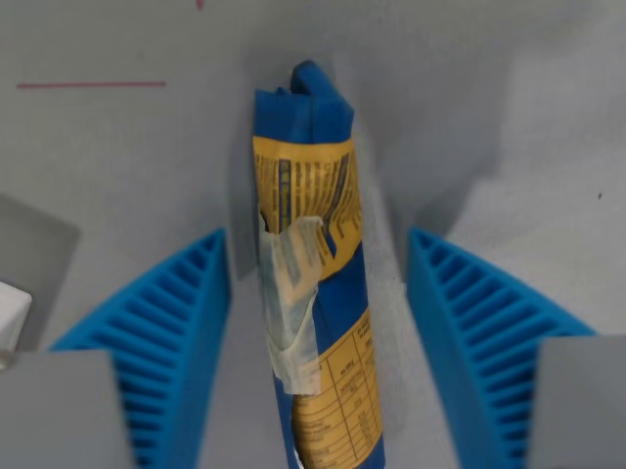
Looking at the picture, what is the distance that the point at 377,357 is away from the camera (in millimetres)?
221

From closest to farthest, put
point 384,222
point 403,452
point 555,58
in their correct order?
point 555,58
point 384,222
point 403,452

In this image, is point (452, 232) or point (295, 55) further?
point (452, 232)

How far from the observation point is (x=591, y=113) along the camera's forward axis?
18.4cm

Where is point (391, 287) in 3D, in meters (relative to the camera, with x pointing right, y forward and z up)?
(0.027, 0.210, -0.017)

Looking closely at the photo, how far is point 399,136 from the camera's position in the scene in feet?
0.615

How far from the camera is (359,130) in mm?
187

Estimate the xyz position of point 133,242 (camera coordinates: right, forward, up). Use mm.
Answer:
(-63, 204, -1)

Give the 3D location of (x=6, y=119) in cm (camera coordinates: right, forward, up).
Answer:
(-9.7, 18.7, 3.8)

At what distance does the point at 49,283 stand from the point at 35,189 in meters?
0.035

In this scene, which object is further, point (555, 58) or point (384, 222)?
point (384, 222)

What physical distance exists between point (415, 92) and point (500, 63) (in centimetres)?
2.6

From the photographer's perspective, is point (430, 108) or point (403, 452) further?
point (403, 452)

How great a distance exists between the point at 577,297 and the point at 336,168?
10.8 cm

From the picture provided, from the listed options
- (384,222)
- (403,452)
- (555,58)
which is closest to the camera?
(555,58)

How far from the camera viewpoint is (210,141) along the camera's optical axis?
0.189 metres

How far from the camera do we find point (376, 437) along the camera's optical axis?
0.689 ft

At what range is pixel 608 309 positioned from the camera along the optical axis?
0.212m

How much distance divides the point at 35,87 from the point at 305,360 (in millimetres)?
118

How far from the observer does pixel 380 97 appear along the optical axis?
0.599 ft

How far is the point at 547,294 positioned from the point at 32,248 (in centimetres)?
18.0

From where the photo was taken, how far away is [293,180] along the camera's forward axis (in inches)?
6.21

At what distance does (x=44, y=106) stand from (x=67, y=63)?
1.6cm
